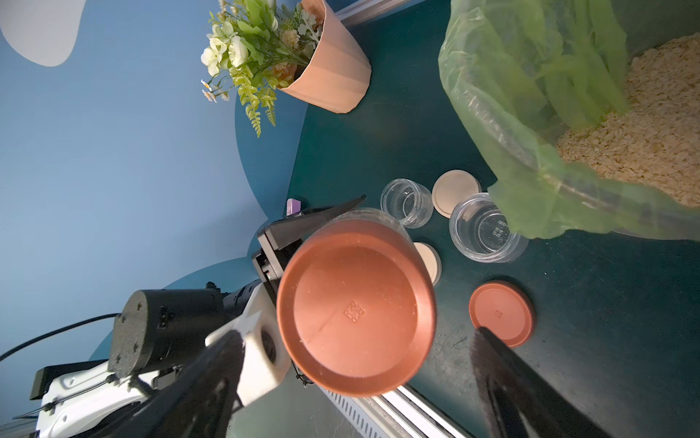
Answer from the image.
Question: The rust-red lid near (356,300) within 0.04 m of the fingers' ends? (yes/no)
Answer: Yes

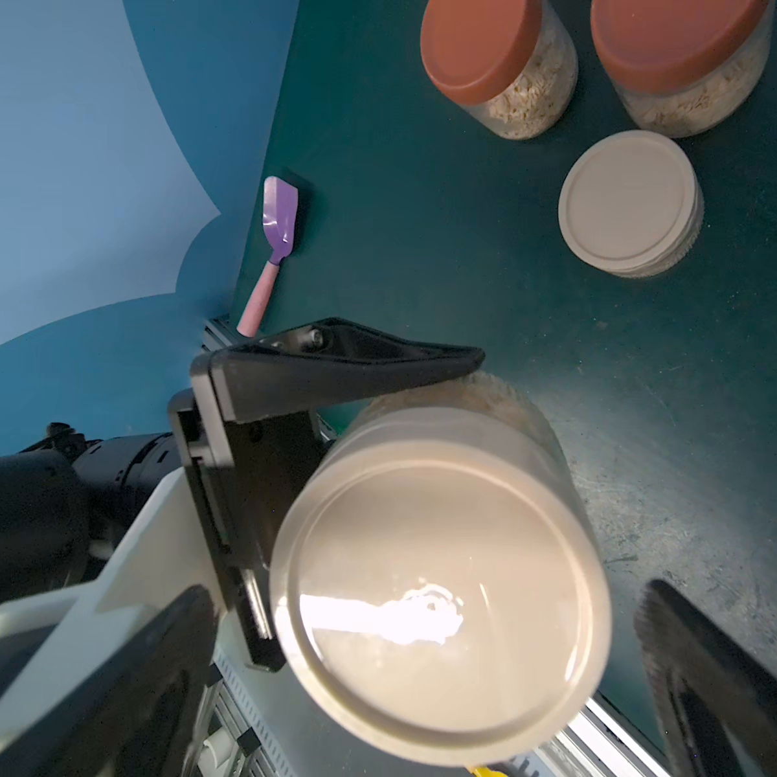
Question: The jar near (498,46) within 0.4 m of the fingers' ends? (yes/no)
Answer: Yes

